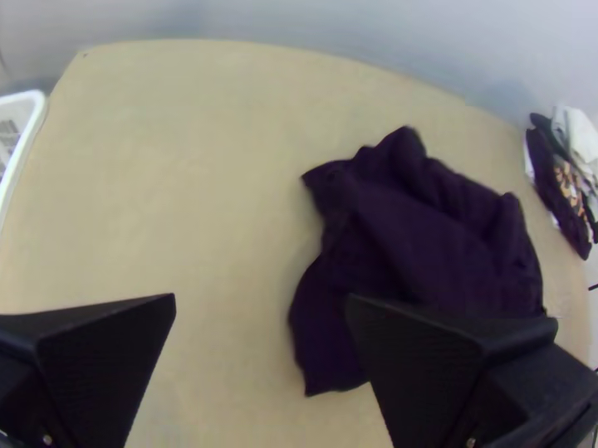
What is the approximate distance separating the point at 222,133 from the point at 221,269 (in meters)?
0.160

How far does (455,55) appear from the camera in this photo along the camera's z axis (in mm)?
520

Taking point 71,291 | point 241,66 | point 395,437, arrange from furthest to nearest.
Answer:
point 241,66, point 71,291, point 395,437

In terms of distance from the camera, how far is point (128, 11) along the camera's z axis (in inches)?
14.91

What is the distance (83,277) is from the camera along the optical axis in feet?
0.701

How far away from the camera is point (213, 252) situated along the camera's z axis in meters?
0.260

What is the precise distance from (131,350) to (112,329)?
1.3cm

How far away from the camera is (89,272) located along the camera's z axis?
218 mm

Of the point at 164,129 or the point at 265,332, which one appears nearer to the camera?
the point at 265,332

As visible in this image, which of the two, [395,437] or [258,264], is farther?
[258,264]

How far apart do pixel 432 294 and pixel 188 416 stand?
23.2cm

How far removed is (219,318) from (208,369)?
0.158 ft

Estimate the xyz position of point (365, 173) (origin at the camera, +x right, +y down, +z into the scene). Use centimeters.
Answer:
(7.2, -5.3, 29.8)

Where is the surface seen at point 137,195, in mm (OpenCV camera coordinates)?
(-164, -31, 260)

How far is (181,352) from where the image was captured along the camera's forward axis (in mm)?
218

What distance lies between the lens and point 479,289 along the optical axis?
0.221 meters

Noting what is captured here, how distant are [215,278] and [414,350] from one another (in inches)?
8.42

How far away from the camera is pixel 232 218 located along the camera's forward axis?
0.278 m

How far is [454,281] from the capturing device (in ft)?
0.715

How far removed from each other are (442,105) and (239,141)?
402 mm

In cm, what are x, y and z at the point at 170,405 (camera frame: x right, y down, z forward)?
(-10.7, 16.1, 19.6)

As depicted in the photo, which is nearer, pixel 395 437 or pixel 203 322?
pixel 395 437

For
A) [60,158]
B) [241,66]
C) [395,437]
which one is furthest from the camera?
[241,66]
